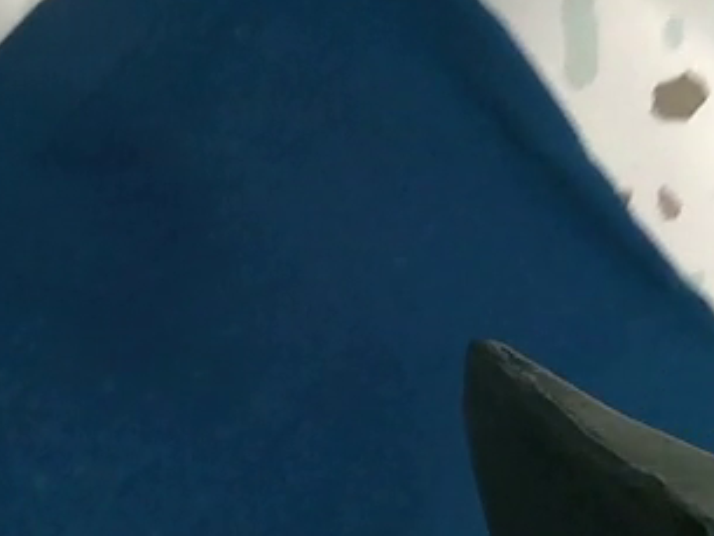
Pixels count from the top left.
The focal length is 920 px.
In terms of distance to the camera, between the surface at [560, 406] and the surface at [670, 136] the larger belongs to the surface at [670, 136].
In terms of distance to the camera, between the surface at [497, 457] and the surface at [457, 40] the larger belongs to the surface at [457, 40].
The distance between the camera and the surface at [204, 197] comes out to 252 mm.
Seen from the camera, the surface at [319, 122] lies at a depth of 258 mm.
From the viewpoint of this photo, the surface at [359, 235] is 268 mm away.
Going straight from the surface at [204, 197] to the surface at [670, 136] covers 145 mm.
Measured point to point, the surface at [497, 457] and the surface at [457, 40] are 159 mm apart.
